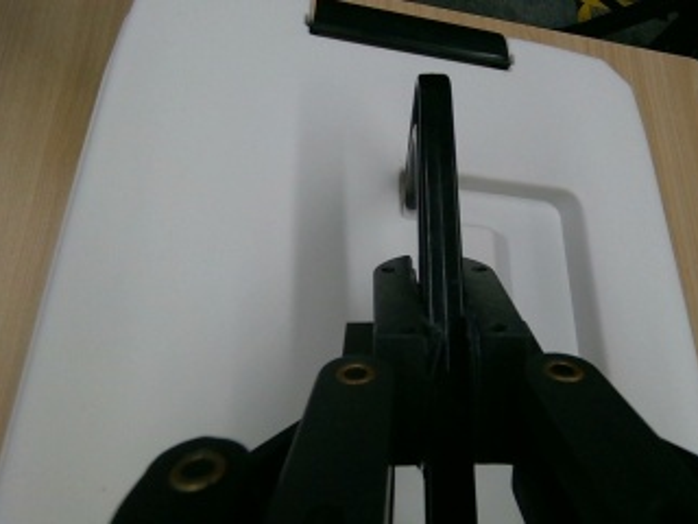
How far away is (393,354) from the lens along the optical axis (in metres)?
0.078

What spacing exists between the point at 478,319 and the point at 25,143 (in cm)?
30.8

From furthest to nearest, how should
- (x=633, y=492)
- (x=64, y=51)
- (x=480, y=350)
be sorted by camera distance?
1. (x=64, y=51)
2. (x=480, y=350)
3. (x=633, y=492)

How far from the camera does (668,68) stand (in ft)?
1.290

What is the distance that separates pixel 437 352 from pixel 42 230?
271 mm

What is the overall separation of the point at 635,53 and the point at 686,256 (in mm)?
186

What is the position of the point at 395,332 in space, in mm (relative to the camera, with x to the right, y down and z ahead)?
(8, 12, 79)

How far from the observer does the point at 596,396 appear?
0.061 metres

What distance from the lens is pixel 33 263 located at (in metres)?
0.271

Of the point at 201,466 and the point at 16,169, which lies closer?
the point at 201,466

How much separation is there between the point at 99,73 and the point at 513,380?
329 mm

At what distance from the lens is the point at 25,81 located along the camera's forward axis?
0.990 feet

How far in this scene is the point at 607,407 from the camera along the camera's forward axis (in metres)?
0.059

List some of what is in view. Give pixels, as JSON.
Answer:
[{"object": "lid", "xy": [201, 219]}, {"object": "black carry handle", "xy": [437, 164]}, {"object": "black latch", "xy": [408, 33]}]

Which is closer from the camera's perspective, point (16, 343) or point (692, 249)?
point (16, 343)

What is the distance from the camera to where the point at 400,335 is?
78mm

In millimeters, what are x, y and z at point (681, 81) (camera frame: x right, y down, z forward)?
(293, -159, 391)

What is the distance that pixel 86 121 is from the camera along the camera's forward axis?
0.984ft
